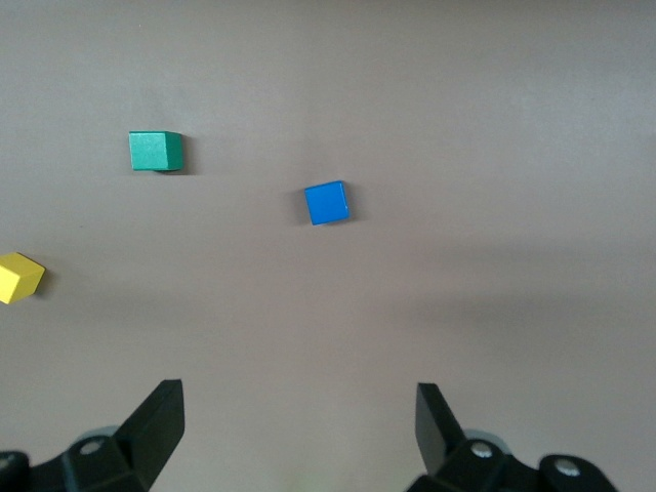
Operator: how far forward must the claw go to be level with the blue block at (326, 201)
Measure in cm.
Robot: Approx. 36.3 cm.
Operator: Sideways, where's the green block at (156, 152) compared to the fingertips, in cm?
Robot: Approximately 20.8 cm to the left.
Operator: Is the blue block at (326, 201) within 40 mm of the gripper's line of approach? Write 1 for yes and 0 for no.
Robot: 0
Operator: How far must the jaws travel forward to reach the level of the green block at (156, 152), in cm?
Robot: 36.0 cm ahead.
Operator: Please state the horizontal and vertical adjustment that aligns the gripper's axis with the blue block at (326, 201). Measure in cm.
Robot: Shift 0.9 cm to the right and 7.8 cm up.
